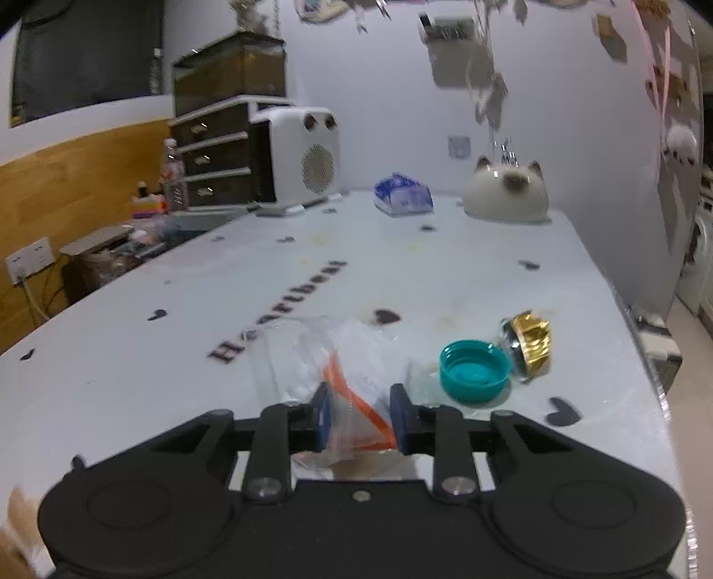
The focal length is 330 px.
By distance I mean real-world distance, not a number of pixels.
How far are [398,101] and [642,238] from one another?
71.4 cm

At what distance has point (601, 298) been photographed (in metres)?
0.309

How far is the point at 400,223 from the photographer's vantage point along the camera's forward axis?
56.8 centimetres

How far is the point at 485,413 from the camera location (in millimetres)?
193

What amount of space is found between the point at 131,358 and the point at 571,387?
1.218ft

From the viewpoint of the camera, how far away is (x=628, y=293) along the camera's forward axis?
0.676 metres

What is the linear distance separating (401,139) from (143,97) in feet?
3.157

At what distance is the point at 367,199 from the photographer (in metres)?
0.771

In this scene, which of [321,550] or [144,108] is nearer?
[321,550]

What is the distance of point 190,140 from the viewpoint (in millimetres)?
739

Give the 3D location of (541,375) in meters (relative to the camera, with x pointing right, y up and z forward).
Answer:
(0.131, -0.049, 0.216)

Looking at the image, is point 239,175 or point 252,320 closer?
point 252,320

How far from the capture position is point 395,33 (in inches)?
24.36

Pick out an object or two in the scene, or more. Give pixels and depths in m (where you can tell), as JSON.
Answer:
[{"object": "white heater", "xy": [296, 156], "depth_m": 0.624}, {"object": "crumpled gold foil wrapper", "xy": [530, 345], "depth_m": 0.220}, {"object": "cat-shaped white dish", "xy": [505, 191], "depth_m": 0.538}, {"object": "clear plastic bag", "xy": [329, 357]}, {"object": "blue tissue pack", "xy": [402, 193], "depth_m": 0.598}, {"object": "table", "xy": [400, 276], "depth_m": 0.376}]

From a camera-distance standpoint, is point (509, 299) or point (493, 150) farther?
point (493, 150)

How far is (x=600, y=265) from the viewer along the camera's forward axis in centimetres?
68.6

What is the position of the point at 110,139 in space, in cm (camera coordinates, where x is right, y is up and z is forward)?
(-84.8, 56.9, 75.3)

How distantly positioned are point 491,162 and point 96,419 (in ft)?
2.269
